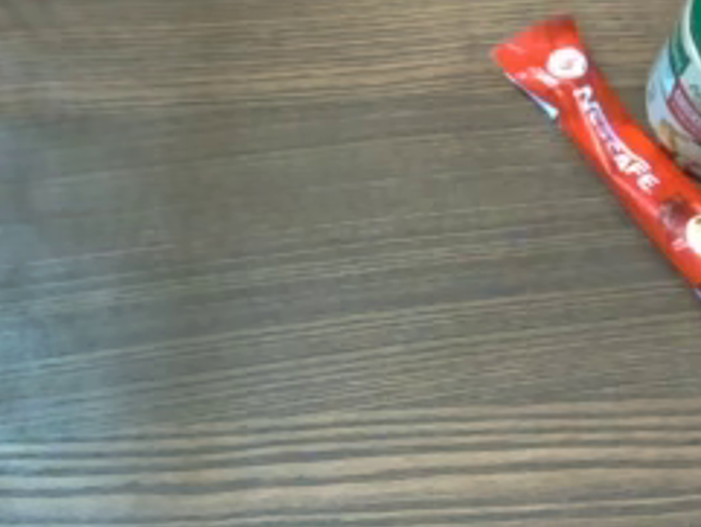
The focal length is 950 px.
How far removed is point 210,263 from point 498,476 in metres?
0.125

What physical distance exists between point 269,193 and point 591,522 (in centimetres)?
16.2

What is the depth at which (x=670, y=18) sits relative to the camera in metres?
0.367

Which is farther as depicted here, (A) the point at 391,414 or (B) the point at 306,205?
(B) the point at 306,205

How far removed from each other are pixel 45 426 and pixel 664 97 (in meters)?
0.241

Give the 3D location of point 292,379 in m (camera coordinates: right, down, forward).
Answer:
(-0.019, 0.040, 0.328)

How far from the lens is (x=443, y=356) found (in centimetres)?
32.8

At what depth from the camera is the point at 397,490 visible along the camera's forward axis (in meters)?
0.314

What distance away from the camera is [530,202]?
344mm

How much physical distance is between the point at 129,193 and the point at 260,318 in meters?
0.069

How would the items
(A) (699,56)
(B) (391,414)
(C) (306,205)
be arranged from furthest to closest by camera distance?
1. (C) (306,205)
2. (B) (391,414)
3. (A) (699,56)

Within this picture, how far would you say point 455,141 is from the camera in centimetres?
35.3

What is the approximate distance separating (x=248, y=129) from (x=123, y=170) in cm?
4.8

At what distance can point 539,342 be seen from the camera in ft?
1.074

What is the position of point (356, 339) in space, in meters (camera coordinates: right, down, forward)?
(0.003, 0.026, 0.331)

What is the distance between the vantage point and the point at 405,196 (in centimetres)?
34.7

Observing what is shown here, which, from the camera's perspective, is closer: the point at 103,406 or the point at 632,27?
the point at 103,406

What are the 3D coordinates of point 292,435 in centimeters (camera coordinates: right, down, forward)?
(-1.9, 5.8, 32.2)

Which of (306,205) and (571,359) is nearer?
(571,359)

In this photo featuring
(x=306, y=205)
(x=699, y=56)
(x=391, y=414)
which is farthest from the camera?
(x=306, y=205)

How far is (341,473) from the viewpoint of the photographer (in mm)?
317

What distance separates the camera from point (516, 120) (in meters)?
0.355

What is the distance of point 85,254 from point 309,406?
0.098 metres
